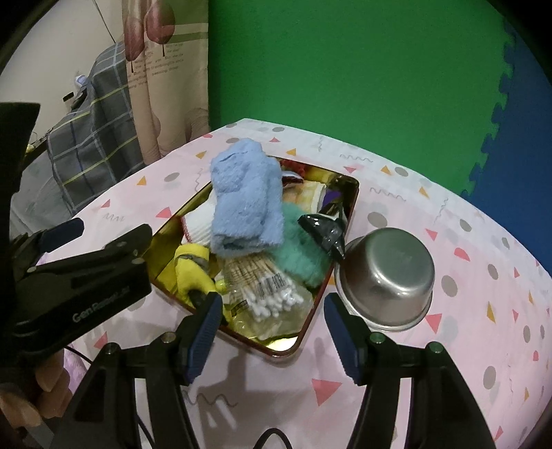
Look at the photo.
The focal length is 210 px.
Q1. After spinning the image a full circle, would the steel bowl located at (x=384, y=276) lie right or left of centre?
A1. right

Q2. If a pan meant to centre the steel bowl located at (x=384, y=276) went the right way but far too far, which edge of the view would the steel bowl located at (x=384, y=276) drift toward, right or left?
A2. left

